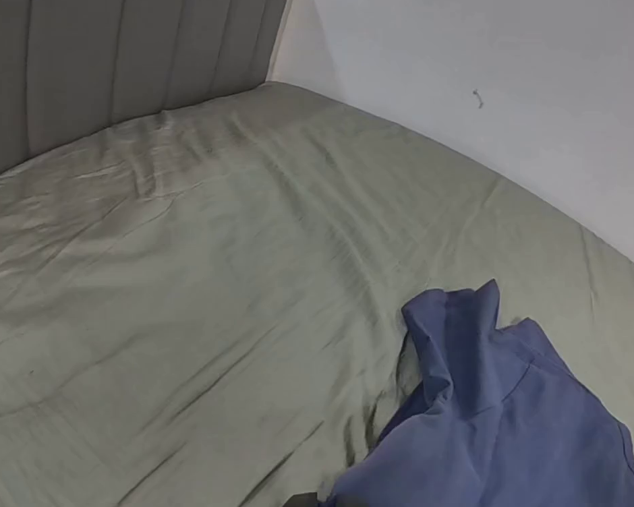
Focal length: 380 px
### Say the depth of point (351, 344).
That's 12.6 inches.

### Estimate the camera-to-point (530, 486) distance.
Close to 9.6 inches.

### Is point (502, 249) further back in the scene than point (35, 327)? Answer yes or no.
yes

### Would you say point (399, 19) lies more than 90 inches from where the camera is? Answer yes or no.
no

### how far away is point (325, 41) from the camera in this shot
40.7 inches from the camera.

